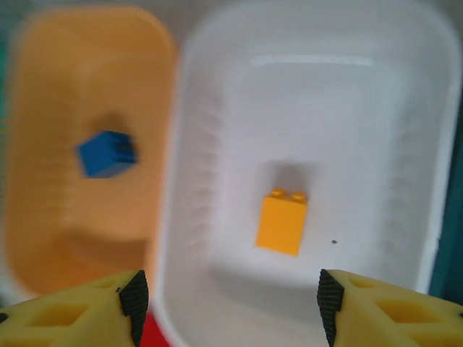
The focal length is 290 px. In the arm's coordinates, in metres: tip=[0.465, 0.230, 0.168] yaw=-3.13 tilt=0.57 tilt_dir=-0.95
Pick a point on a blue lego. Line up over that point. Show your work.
Blue lego: pixel (106, 155)
Where the gripper would land: (289, 227)
Offset right in the picture: about -0.159 m
Offset up in the picture: about 0.057 m
Picture right, in the arm's axes = (cos(yaw), sin(yaw)) = (cos(-3.13), sin(-3.13)) = (-1.000, -0.012)
Picture up, in the arm's axes = (-sin(yaw), cos(yaw)) = (0.012, -1.000)
Move = offset right * picture right + offset up * picture up = -0.159 * (-1.000, -0.012) + 0.057 * (0.012, -1.000) = (0.160, -0.055) m
New position = tip + move = (0.465, 0.230) + (0.160, -0.055) = (0.625, 0.175) m
Distance to move = sqrt(0.160^2 + (-0.055)^2) = 0.169 m
Already lined up (within 0.02 m)? 0.169 >= 0.02, so no
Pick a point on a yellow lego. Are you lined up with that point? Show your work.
Yellow lego: pixel (283, 212)
Where the gripper would land: (289, 227)
Offset right in the picture: about -0.004 m
Offset up in the picture: about 0.010 m
Picture right, in the arm's axes = (cos(yaw), sin(yaw)) = (cos(-3.13), sin(-3.13)) = (-1.000, -0.012)
Picture up, in the arm's axes = (-sin(yaw), cos(yaw)) = (0.012, -1.000)
Move = offset right * picture right + offset up * picture up = -0.004 * (-1.000, -0.012) + 0.010 * (0.012, -1.000) = (0.004, -0.010) m
New position = tip + move = (0.465, 0.230) + (0.004, -0.010) = (0.469, 0.220) m
Distance to move = sqrt(0.004^2 + (-0.010)^2) = 0.011 m
Lined up (within 0.02 m)? 0.011 < 0.02, so yes
